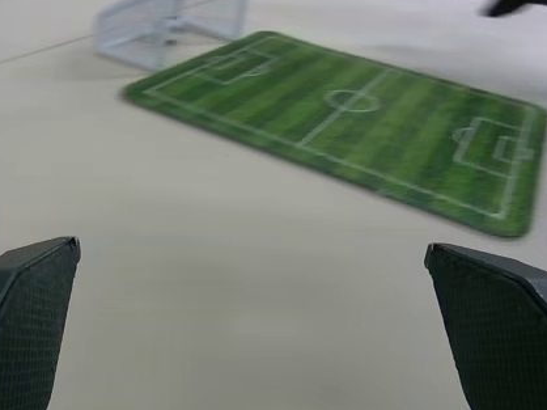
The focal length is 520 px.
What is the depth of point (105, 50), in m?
0.35
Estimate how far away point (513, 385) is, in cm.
7.3
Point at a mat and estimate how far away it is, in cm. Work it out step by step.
Pixel: (351, 119)
Edges: (161, 72), (538, 177)
Span in pixels = √((538 − 161)² + (177 − 72)²) = 391 px
Real span ≈ 22.7 cm
Depth = focal length × real span ÷ span in pixels = 520 × 22.7 ÷ 391 = 30.2 cm
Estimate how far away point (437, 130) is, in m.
0.30
